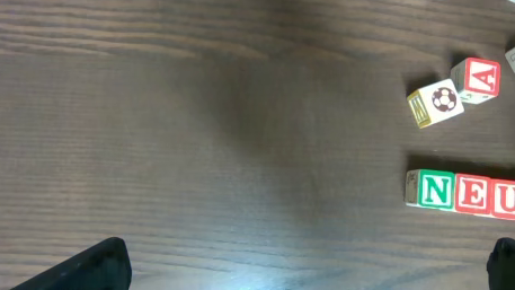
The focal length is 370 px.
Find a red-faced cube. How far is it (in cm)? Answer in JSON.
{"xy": [509, 192], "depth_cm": 29.1}
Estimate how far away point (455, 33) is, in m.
0.344
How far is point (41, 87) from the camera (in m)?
0.309
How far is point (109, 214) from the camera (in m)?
0.296
